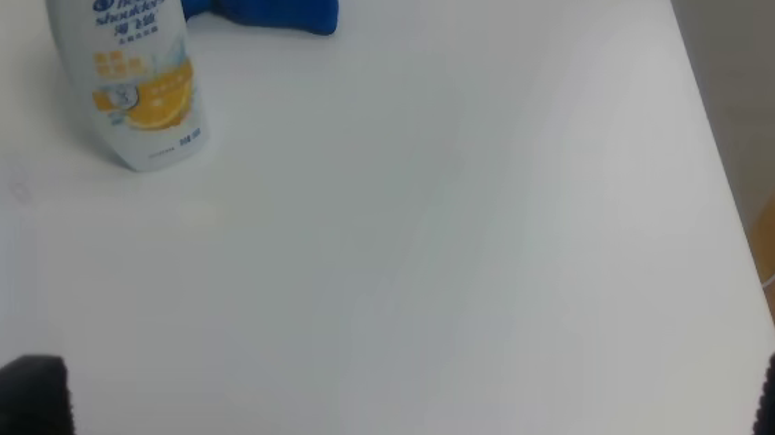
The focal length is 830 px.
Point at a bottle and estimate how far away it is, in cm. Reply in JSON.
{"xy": [117, 22], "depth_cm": 36.7}
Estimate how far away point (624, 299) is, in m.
0.417
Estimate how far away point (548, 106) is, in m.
0.495
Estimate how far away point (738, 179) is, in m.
1.058
